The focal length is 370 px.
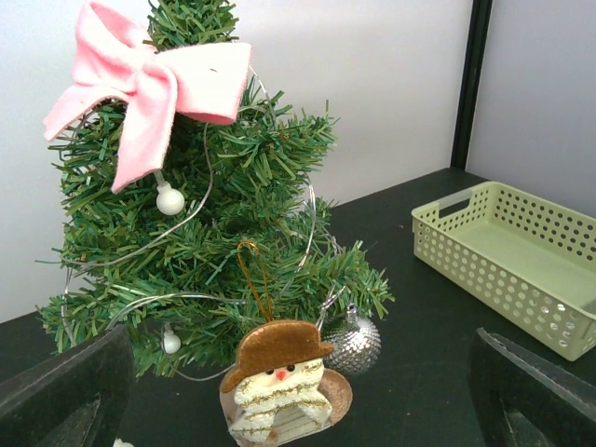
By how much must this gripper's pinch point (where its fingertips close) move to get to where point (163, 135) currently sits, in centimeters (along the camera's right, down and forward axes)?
(-5.7, -7.1, 5.5)

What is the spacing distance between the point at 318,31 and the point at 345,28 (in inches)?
2.31

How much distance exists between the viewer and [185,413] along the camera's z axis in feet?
1.359

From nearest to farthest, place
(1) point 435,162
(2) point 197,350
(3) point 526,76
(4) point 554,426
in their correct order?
(4) point 554,426, (2) point 197,350, (3) point 526,76, (1) point 435,162

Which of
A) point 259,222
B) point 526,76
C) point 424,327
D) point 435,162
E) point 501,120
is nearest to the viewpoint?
point 259,222

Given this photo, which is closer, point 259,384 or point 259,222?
point 259,384

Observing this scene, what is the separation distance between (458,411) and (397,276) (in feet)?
0.768

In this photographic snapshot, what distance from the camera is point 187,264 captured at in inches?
9.06

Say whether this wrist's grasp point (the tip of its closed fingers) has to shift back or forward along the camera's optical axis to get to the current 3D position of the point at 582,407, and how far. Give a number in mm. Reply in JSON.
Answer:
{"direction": "back", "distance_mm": 38}

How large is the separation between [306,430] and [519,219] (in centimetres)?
57.2

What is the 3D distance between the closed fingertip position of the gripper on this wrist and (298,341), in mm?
97

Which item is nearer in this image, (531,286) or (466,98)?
(531,286)

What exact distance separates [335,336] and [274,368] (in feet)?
0.274

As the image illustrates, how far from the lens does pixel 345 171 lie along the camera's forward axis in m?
0.818

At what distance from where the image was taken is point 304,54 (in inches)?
25.80

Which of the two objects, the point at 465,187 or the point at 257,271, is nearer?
the point at 257,271

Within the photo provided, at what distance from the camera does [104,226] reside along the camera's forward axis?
0.658 ft

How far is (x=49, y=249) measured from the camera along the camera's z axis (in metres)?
0.585

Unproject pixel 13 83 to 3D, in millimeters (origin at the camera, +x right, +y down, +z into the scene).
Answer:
(-378, -189, 477)

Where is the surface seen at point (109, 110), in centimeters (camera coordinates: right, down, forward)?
(-9.2, -5.7, 17.6)

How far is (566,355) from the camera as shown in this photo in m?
0.431

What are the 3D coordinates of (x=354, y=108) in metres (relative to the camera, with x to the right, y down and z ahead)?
(0.115, -0.246, 0.759)

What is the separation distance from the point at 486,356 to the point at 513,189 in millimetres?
648

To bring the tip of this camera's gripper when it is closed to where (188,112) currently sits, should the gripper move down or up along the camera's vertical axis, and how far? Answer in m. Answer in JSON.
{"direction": "up", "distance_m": 0.085}

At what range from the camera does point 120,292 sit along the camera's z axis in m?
0.215

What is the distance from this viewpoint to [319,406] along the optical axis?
0.694 ft

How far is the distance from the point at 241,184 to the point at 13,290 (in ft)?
1.875
